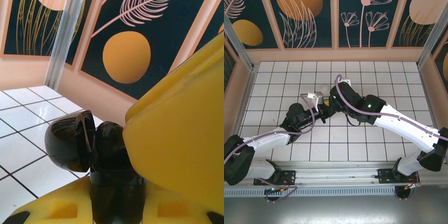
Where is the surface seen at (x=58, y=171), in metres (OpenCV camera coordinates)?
(-0.114, 0.127, 0.432)

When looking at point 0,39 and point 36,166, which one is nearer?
point 36,166

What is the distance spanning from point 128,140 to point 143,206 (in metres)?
0.027

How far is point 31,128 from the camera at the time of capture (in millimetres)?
530

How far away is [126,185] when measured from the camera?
64 mm

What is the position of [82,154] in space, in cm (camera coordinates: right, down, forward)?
(-1.0, 1.5, 7.2)

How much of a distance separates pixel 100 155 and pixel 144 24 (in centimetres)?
67.8

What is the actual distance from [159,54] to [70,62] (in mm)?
347

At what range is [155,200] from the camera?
0.067 m

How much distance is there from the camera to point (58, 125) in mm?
75

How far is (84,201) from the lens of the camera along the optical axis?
0.067m

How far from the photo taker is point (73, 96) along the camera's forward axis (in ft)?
2.734

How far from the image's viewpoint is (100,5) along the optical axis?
714mm

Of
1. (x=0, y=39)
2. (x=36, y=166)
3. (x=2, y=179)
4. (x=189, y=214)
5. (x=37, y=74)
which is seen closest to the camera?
(x=189, y=214)

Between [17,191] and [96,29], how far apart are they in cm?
59.2

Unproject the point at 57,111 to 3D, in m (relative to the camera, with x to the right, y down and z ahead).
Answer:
(-0.176, -0.002, 0.665)

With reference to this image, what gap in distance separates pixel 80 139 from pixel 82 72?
2.461 ft

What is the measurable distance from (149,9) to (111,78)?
0.259 m

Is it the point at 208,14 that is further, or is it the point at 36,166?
the point at 208,14

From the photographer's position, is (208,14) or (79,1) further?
(79,1)

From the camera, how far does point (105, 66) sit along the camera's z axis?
754 millimetres

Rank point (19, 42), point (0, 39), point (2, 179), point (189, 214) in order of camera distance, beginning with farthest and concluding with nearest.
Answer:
point (19, 42)
point (0, 39)
point (2, 179)
point (189, 214)

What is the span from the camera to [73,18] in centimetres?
75.2
